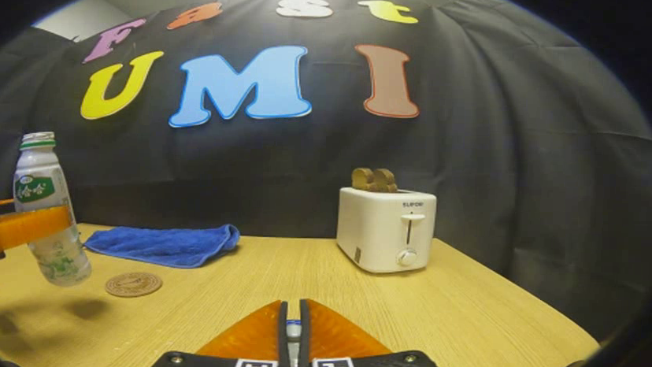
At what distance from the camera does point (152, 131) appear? 50.9 cm
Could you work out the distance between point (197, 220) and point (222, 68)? 47.9 cm
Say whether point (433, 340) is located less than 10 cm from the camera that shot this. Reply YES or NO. NO
